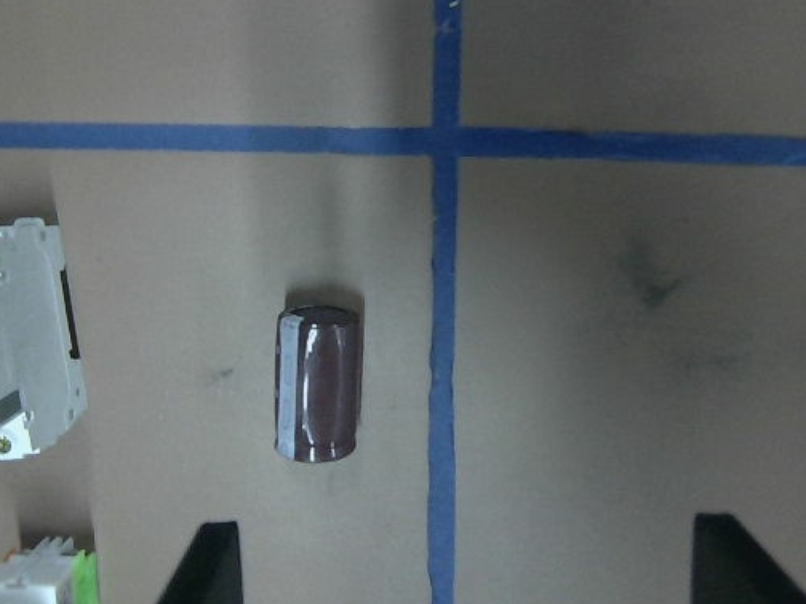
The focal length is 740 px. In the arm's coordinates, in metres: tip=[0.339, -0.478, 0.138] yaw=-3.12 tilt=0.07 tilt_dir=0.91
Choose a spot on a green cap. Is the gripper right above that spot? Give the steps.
Green cap: at (39, 588)
Spot straight below the gripper: (449, 366)
Offset right in the image ≈ -0.151 m
Offset up in the image ≈ -0.076 m
Image right, in the arm's axes = (cos(yaw), sin(yaw)) = (cos(-3.12), sin(-3.12)) = (-1.000, -0.022)
Image up, in the arm's axes = (-sin(yaw), cos(yaw)) = (0.022, -1.000)
Move = offset right · image right + offset up · image up = -0.151 · (-1.000, -0.022) + (-0.076) · (0.022, -1.000) = (0.149, 0.079) m
Target = tip + move = (0.339, -0.478) + (0.149, 0.079) = (0.488, -0.399) m
Distance to move = √(0.149² + 0.079²) = 0.169 m
Lined up (within 0.02 m)? 0.169 ≥ 0.02, so no
